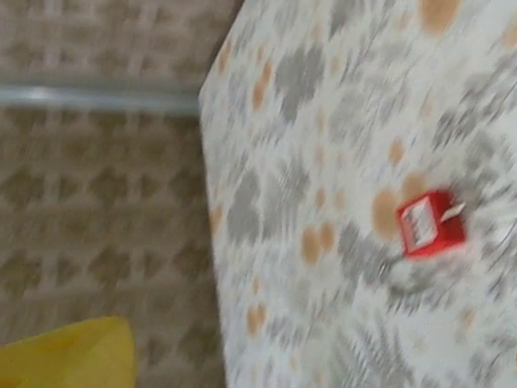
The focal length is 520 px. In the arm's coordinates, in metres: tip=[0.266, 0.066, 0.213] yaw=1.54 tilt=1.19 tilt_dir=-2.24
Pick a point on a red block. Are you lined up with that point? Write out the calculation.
Red block: pixel (429, 223)
Going straight down, the gripper lands: right of the image
Offset right in the image ≈ -0.195 m
Offset up in the image ≈ 0.018 m
Image right, in the arm's axes = (cos(yaw), sin(yaw)) = (cos(1.54), sin(1.54)) = (0.031, 1.000)
Image up, in the arm's axes = (-sin(yaw), cos(yaw)) = (-1.000, 0.031)
Move = offset right × image right + offset up × image up = -0.195 × (0.031, 1.000) + 0.018 × (-1.000, 0.031) = (-0.024, -0.194) m
New position = tip + move = (0.266, 0.066) + (-0.024, -0.194) = (0.242, -0.128) m
Length of the move = √((-0.024)² + (-0.194)²) = 0.195 m
Lined up (within 0.02 m)? 0.195 ≥ 0.02, so no
